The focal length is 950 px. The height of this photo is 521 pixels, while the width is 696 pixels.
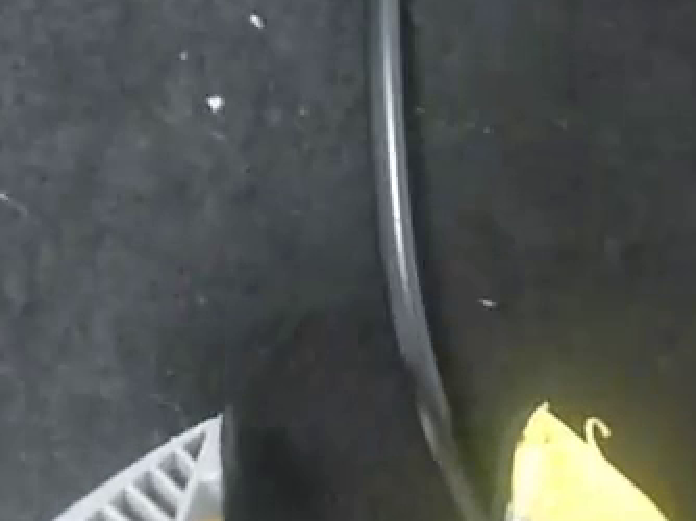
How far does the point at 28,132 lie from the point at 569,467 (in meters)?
0.080

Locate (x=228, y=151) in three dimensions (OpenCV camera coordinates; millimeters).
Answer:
(-16, -14, 126)

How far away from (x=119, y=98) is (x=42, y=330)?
32 mm

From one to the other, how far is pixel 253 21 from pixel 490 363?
0.183 ft

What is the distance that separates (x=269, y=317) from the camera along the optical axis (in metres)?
0.126

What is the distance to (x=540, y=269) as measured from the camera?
0.131m

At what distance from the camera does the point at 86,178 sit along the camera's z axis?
12.3 cm

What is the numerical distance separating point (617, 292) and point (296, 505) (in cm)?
5.3

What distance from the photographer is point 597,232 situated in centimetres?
13.3

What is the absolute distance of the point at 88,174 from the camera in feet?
0.404

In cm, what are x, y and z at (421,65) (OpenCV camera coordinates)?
(1.0, -2.6, 12.9)

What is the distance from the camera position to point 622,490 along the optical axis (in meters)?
0.107

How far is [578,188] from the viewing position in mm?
132

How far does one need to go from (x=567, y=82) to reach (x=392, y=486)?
0.198 ft

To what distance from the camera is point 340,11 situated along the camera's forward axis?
0.419 feet

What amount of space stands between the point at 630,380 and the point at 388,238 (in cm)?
4.0

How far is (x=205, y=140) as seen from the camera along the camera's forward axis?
0.411 ft

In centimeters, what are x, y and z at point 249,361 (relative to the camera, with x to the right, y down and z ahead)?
(-1.3, 1.4, 12.6)
